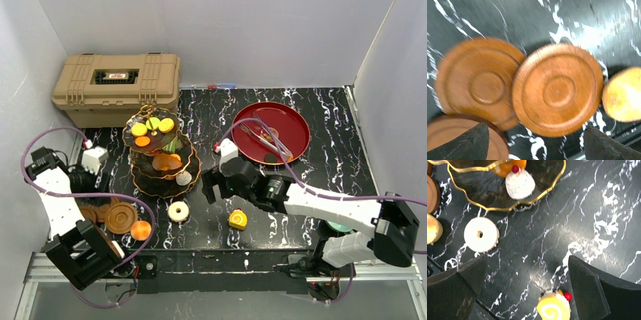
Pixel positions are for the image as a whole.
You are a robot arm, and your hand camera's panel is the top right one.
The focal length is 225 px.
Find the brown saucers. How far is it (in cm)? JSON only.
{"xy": [557, 90], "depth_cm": 25.7}
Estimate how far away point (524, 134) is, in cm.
28.6
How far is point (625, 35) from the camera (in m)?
0.26
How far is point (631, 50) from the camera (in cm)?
26.7
